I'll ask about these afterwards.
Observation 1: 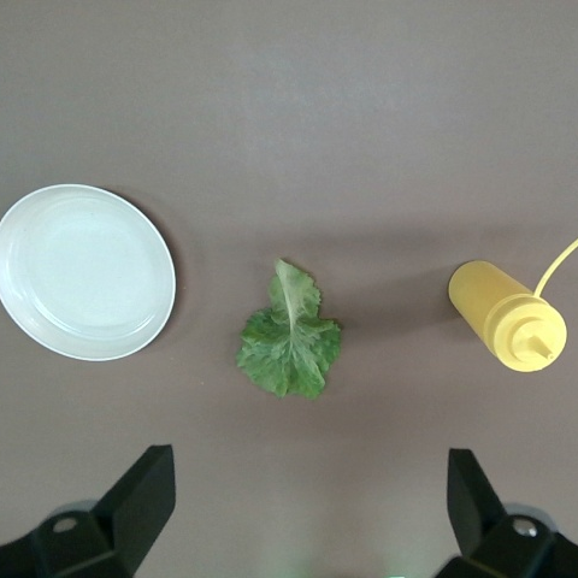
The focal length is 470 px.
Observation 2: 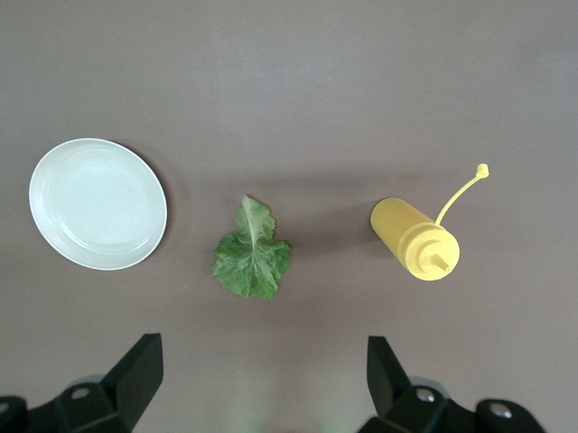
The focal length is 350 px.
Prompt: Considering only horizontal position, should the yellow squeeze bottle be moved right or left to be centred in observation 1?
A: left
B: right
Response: A

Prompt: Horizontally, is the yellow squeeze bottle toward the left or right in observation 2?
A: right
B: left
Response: A

